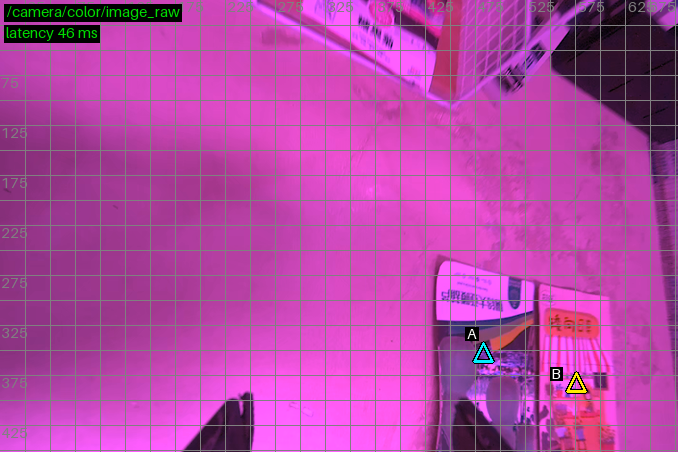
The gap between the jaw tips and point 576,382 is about 0.306 m.
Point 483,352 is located 0.196 m from the end effector's fingertips.
